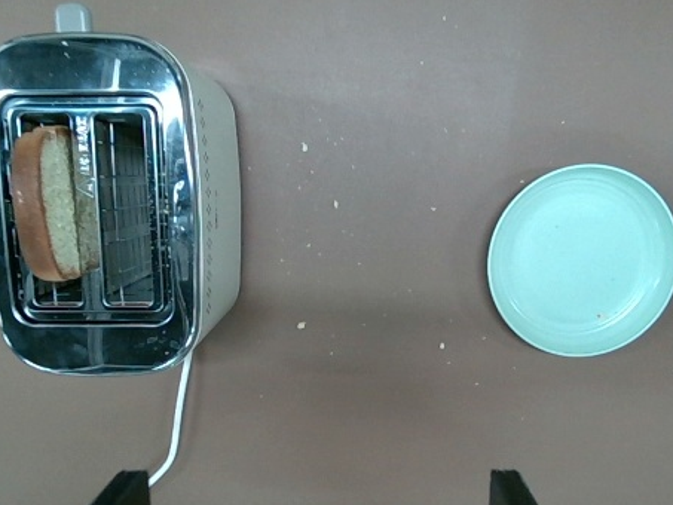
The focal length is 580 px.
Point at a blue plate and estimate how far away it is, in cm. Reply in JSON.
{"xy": [583, 269], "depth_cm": 59.9}
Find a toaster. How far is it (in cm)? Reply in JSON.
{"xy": [150, 124], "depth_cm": 40.0}
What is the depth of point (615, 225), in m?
0.59
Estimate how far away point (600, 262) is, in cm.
59.8
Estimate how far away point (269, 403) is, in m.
0.62
